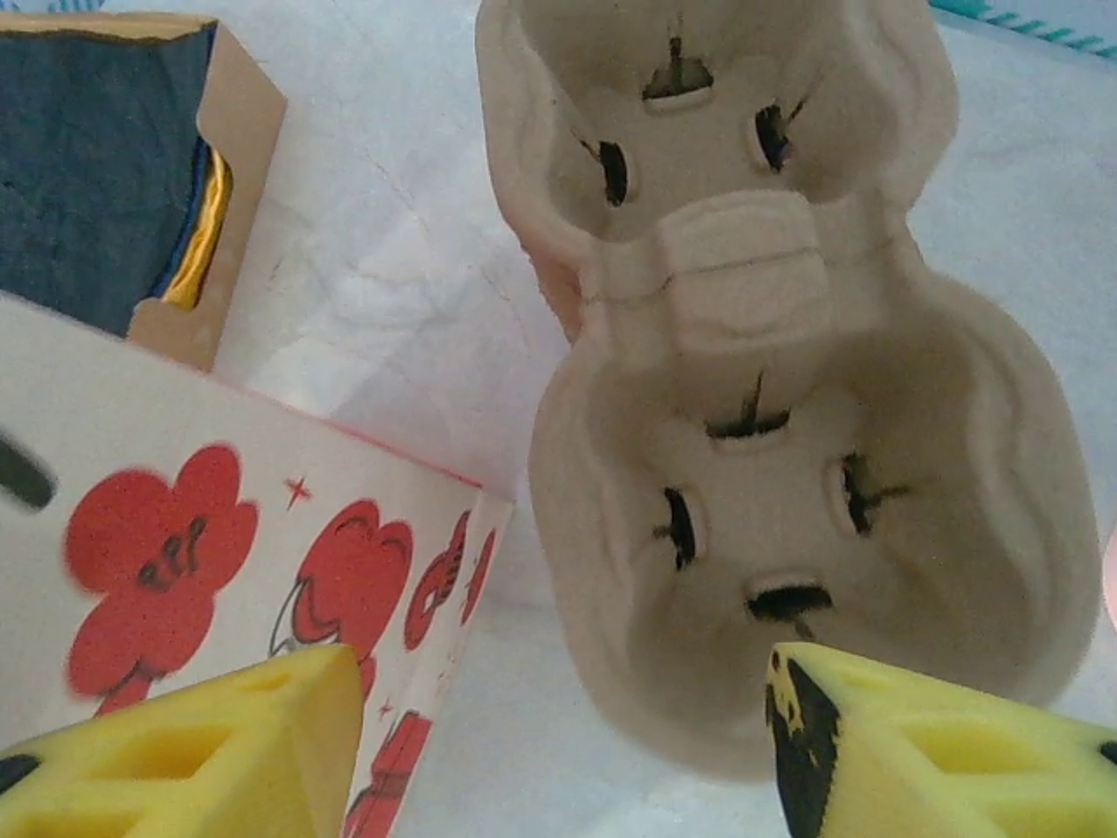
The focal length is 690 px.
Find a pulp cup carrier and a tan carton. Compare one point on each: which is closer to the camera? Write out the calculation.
Pulp cup carrier: pixel (786, 472), depth ≈ 17.9 cm
Tan carton: pixel (245, 140), depth ≈ 35.4 cm
Comparison: 17.9 < 35.4
Closer: pulp cup carrier
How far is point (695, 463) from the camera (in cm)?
18.2
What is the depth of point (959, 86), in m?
0.315
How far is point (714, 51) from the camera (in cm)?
18.7
